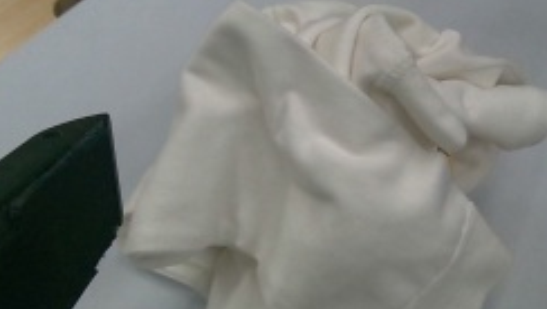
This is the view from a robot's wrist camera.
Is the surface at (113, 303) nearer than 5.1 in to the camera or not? no
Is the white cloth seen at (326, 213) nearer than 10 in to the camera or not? yes
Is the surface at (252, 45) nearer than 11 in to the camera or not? yes
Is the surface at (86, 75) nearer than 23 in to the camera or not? yes
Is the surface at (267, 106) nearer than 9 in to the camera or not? yes
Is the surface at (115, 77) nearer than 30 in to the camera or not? yes
